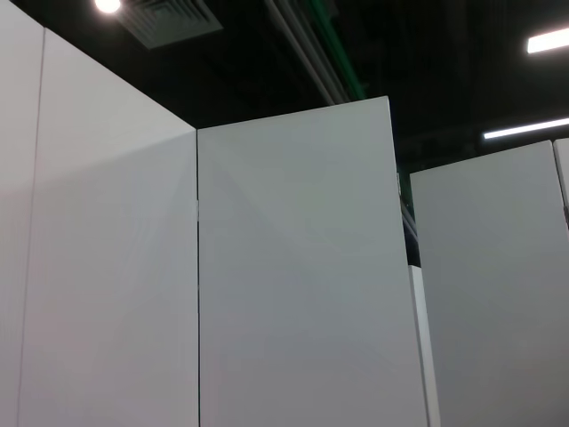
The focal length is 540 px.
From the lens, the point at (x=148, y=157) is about 93 centimetres away.
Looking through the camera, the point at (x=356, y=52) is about 393 centimetres away.
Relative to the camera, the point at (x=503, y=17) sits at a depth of 360 centimetres.
